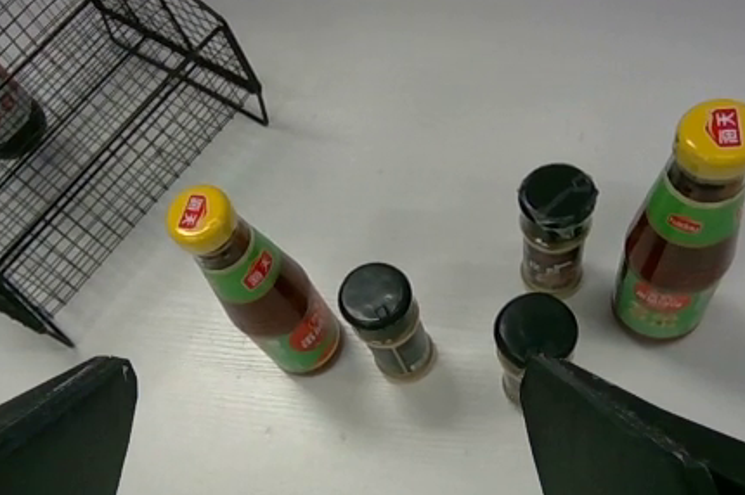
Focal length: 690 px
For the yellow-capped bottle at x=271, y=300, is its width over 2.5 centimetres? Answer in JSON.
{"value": true}
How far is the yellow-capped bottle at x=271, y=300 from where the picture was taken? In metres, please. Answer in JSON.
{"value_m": 0.378}
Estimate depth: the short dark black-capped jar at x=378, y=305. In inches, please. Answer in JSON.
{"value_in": 14.5}
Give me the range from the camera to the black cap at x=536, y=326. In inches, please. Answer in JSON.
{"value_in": 13.5}
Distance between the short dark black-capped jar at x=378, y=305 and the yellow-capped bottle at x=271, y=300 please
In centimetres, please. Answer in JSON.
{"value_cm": 5.9}
